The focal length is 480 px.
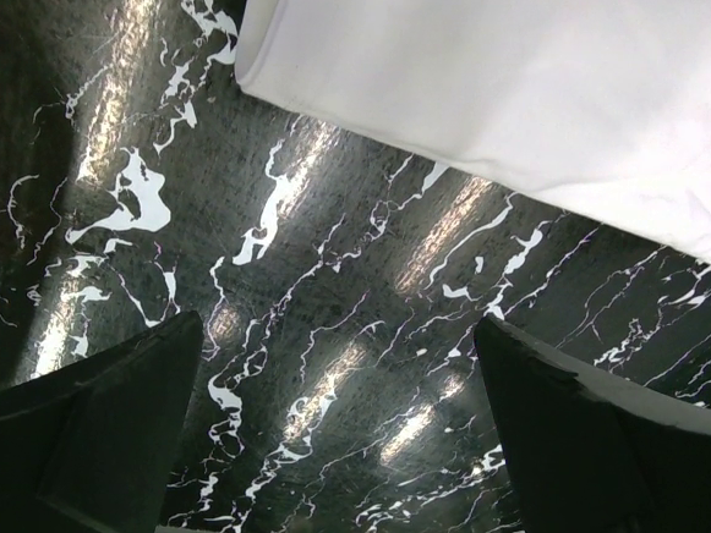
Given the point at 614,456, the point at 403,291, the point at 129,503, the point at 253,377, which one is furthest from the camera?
the point at 253,377

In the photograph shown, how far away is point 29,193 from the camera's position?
0.635 ft

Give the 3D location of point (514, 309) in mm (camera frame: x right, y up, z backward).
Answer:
(90, -24, -271)

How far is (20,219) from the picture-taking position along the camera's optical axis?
0.656 feet

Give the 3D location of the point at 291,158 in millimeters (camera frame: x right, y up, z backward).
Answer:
(-27, 45, -198)

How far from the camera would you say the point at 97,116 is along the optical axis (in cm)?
17.8

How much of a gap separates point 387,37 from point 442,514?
1.340ft

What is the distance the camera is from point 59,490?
0.075 meters

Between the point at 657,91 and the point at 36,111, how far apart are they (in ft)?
0.771

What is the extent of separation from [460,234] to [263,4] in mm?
133

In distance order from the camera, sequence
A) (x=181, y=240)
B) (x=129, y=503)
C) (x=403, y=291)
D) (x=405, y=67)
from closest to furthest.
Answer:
(x=129, y=503)
(x=405, y=67)
(x=181, y=240)
(x=403, y=291)

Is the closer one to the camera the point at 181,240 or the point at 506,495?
the point at 181,240

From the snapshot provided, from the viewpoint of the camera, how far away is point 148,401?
10.7cm

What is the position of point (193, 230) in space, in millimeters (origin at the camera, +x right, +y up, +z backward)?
(-73, 16, -214)

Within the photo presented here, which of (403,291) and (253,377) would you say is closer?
(403,291)

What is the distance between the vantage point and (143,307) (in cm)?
23.8

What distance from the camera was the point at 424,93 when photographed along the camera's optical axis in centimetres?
15.8

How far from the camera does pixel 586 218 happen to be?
0.237m

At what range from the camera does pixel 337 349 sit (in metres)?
0.274

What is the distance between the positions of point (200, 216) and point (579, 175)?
163 mm

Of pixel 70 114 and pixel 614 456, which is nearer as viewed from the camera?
pixel 614 456

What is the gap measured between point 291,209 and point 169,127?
61 millimetres

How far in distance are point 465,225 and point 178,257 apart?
137mm
